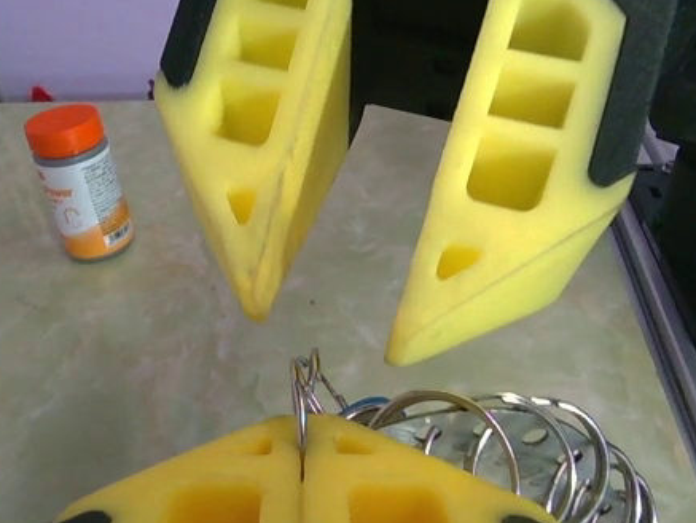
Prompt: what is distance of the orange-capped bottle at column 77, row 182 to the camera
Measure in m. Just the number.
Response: 0.420

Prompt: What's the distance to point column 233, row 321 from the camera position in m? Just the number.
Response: 0.404

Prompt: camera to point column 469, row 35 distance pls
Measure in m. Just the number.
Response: 0.138

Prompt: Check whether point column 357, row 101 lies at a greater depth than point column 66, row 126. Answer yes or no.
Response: no

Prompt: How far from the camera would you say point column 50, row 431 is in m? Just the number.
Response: 0.338

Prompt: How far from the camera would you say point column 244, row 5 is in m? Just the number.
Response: 0.098

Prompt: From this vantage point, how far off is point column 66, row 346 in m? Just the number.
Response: 0.391

